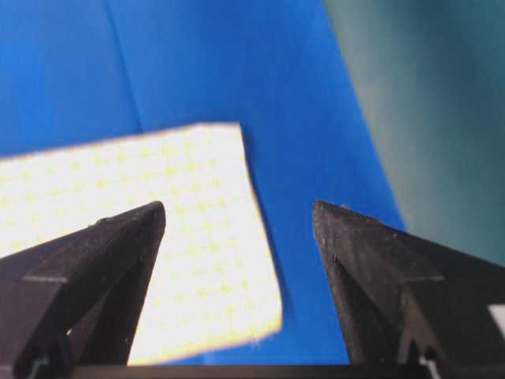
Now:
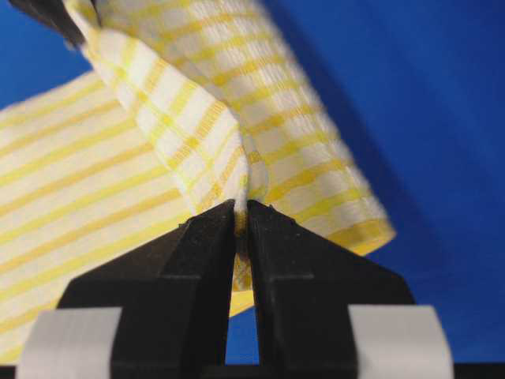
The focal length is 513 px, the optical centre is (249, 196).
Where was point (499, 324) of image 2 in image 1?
out of view
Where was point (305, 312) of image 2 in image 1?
on the gripper
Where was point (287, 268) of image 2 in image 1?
on the gripper
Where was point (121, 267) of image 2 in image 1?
on the gripper
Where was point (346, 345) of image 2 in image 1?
on the gripper
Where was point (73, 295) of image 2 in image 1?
on the gripper
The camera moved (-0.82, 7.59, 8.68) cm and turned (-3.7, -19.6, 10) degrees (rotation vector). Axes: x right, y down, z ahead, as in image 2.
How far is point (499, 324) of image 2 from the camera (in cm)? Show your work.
Match in image 1: out of view, so can't triangulate
Depth ≈ 19.5 cm
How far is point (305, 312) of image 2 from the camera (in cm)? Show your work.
Match in image 1: it moves with the camera, so can't triangulate
Depth ≈ 7.7 cm
